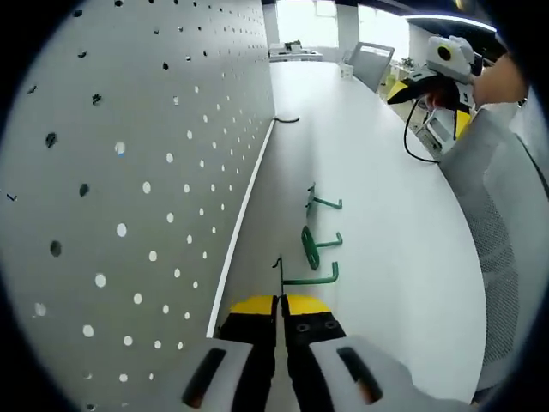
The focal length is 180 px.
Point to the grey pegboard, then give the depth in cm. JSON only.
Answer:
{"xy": [129, 172], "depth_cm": 6.2}

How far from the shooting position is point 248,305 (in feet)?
0.287

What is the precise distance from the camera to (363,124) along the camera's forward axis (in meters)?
0.350

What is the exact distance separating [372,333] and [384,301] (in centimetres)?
3.4

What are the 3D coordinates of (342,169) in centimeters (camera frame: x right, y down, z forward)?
(10.0, -6.1, 25.8)

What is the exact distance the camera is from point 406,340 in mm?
107

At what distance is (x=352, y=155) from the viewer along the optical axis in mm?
278

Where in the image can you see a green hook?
(310,281)

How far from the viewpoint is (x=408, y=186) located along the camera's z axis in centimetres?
22.6

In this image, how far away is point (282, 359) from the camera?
11.9cm

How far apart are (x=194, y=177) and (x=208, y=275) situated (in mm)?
84

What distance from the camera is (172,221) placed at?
9.8cm

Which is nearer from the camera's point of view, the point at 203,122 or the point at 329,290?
the point at 203,122

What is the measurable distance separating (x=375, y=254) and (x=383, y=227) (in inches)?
1.54

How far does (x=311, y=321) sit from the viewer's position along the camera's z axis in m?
0.070

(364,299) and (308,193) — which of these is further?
(308,193)

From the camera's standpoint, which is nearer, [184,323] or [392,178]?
[184,323]

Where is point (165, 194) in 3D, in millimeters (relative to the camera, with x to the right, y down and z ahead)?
(-64, -9, 91)

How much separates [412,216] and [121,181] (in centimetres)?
28.5

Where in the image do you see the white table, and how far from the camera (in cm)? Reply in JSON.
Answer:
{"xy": [386, 215], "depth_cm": 20.1}
